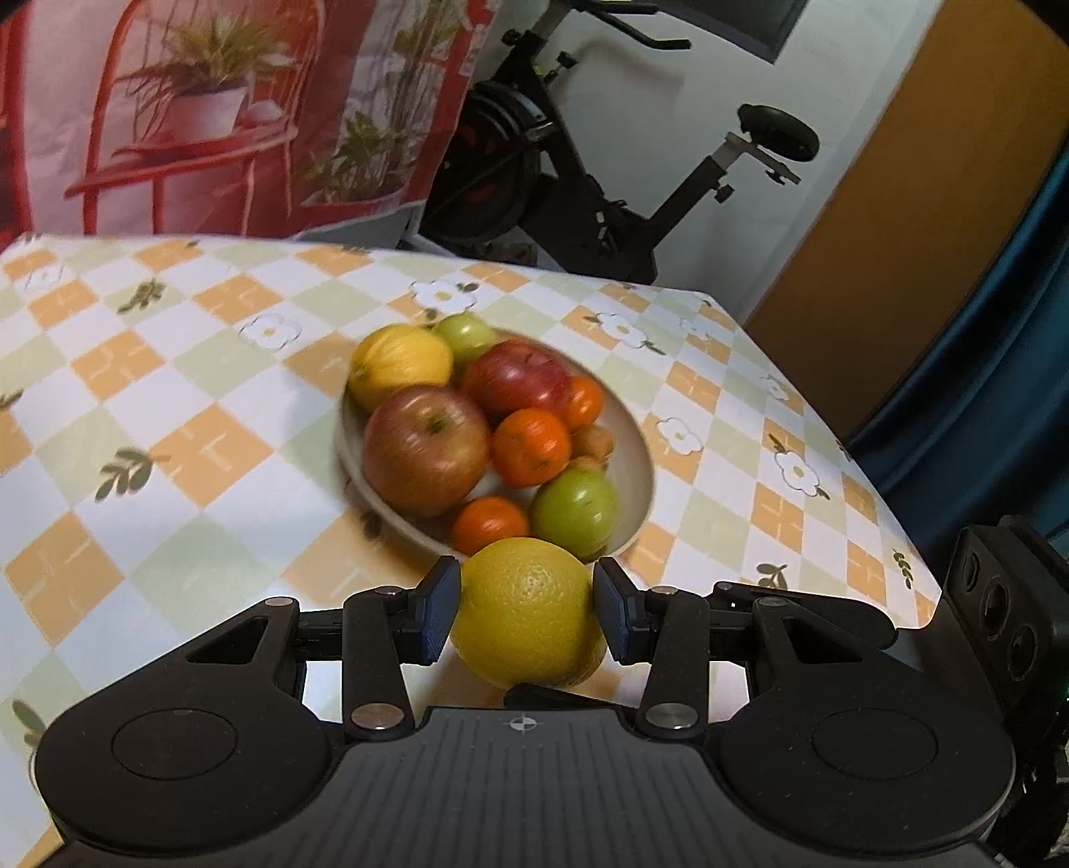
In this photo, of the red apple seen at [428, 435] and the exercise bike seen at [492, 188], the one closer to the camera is the red apple.
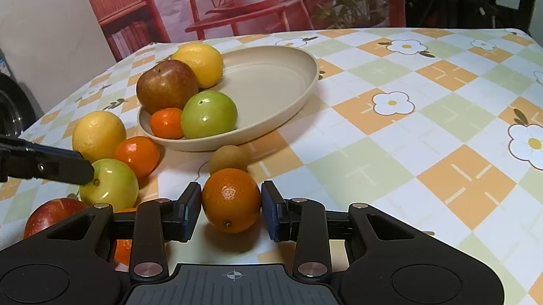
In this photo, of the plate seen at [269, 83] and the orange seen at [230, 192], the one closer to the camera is the orange.
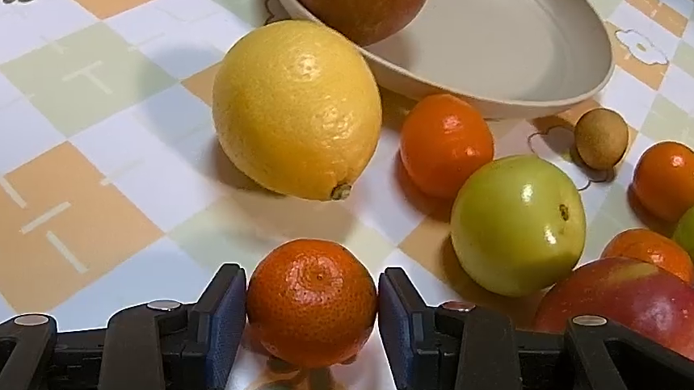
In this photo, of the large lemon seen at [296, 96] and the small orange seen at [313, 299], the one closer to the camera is the small orange.
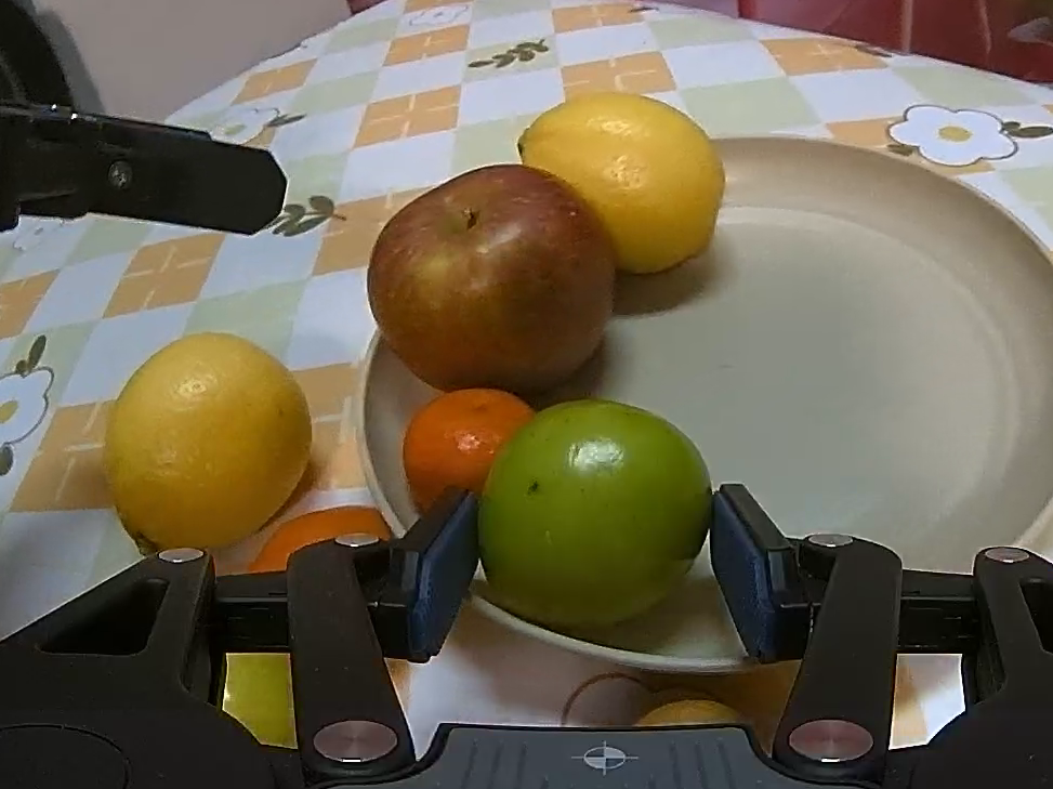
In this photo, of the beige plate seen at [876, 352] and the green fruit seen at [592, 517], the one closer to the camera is the green fruit.
